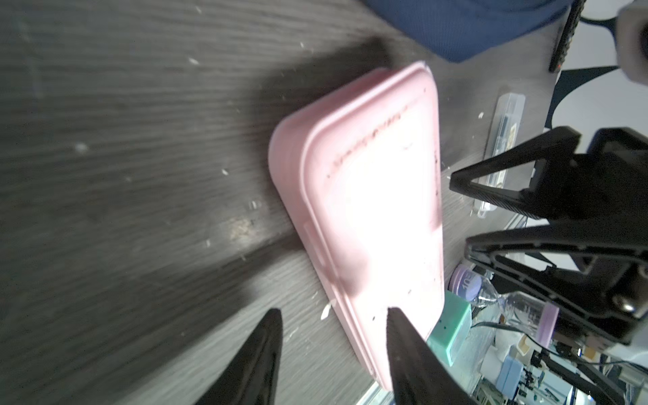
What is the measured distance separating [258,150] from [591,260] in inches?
6.73

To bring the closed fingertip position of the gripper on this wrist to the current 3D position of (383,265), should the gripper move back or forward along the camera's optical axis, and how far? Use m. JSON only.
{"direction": "forward", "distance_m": 0.020}

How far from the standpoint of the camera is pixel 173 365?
8.5cm

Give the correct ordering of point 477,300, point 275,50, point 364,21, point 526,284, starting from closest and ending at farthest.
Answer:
point 275,50 < point 364,21 < point 526,284 < point 477,300

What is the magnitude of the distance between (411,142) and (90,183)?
0.11 metres

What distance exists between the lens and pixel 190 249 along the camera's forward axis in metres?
0.08

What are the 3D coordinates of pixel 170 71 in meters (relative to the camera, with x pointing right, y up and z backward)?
(-0.046, 0.033, -0.065)

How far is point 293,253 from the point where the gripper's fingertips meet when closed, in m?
0.03

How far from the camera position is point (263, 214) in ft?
0.31

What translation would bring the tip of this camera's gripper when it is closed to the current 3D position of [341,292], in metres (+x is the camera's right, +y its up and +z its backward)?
(0.006, 0.008, -0.011)

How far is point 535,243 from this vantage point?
116mm

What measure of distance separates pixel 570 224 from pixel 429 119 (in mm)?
84

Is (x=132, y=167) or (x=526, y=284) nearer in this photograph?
(x=132, y=167)

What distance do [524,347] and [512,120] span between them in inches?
34.05

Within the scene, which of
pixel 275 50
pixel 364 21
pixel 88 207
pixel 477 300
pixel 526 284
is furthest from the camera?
pixel 477 300

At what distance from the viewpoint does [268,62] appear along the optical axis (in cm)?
8.2

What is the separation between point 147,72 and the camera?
62mm

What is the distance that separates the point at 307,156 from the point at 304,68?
0.04 m

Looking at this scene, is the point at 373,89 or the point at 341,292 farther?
the point at 341,292

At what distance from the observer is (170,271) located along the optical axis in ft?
0.25

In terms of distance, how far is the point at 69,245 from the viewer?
6.0 centimetres

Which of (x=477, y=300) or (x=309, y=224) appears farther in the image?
(x=477, y=300)

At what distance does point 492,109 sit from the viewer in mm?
249

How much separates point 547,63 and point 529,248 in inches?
16.67

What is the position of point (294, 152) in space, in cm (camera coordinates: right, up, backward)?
(-1.2, 1.3, -7.4)

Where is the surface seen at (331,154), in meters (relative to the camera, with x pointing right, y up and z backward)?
(0.000, 0.012, -0.075)

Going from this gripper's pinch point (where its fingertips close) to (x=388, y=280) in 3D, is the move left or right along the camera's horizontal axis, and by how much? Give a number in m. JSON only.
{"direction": "right", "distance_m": 0.031}
